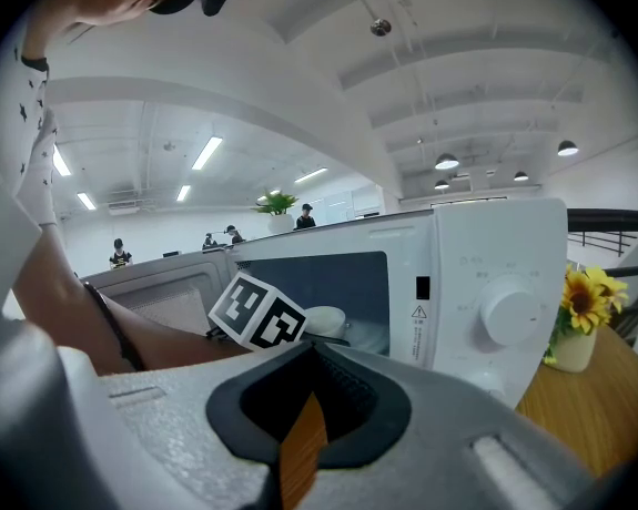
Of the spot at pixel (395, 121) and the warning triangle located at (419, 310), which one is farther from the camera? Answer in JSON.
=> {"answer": "spot at pixel (395, 121)"}
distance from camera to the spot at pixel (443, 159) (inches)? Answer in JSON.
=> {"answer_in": 110.4}
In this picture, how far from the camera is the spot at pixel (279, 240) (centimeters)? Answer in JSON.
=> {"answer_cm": 22.2}
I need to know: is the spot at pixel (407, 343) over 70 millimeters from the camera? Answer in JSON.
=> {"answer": true}
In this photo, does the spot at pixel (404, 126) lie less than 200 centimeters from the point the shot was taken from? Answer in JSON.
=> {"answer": false}
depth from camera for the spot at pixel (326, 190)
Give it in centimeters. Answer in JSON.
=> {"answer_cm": 502.3}
